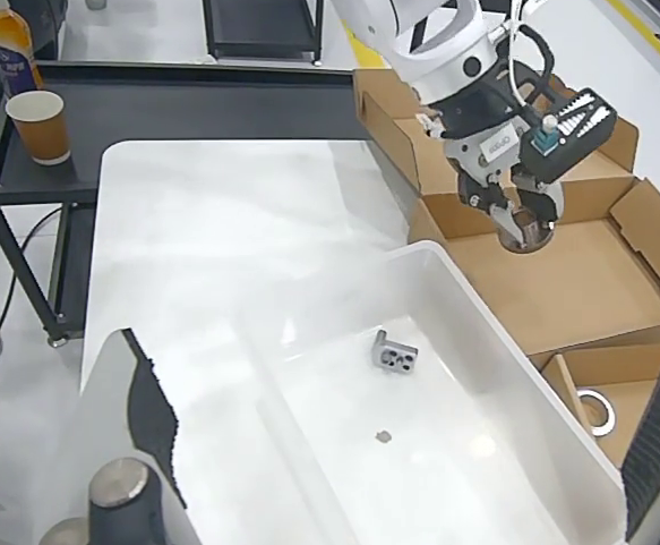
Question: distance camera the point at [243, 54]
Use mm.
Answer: That's 1684 millimetres.

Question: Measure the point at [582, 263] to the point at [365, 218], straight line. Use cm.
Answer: About 25.7 centimetres, straight-line.

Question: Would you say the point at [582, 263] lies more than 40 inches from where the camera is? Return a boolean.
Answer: false

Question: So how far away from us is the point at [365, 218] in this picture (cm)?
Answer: It's about 60.7 centimetres away.

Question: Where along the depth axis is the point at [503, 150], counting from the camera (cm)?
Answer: 43.9 centimetres.

